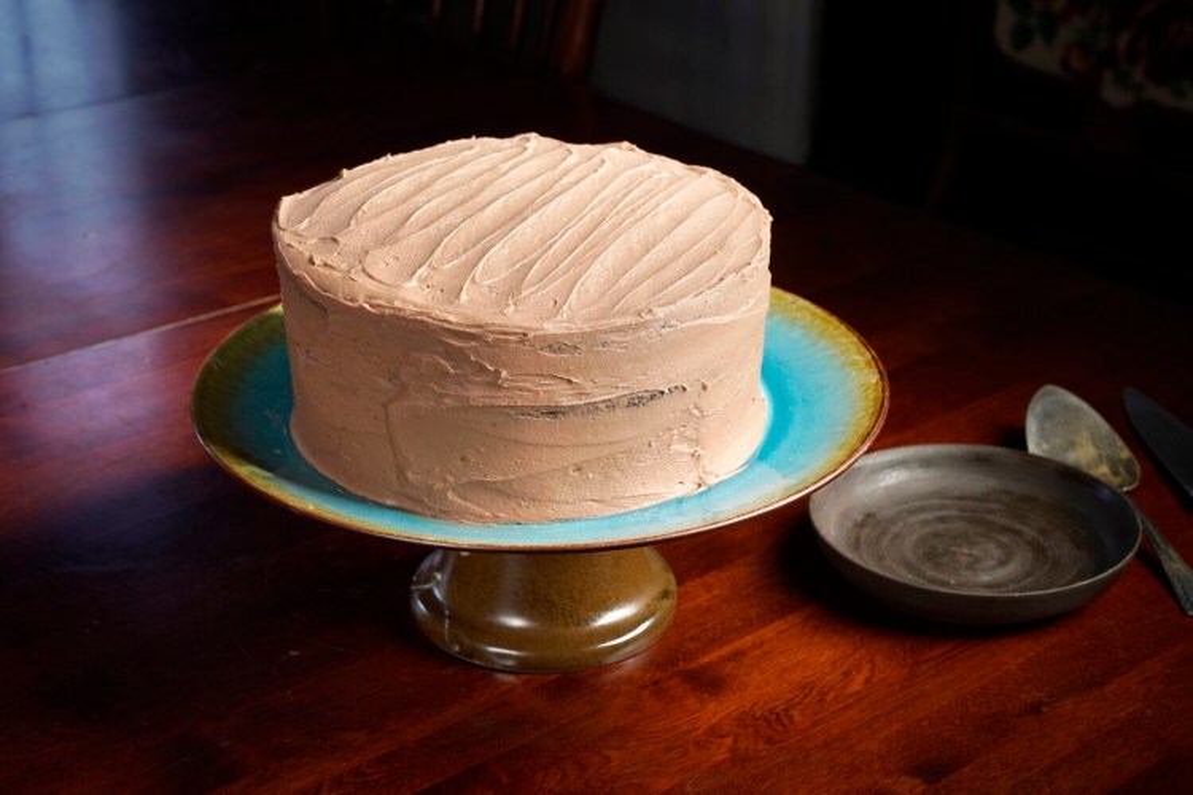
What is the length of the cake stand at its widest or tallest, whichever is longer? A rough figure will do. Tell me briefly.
My estimate is 28 cm.
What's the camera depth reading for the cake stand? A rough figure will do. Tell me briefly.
The depth is 106 cm.
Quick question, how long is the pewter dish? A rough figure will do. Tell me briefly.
Somewhere around 15 cm.
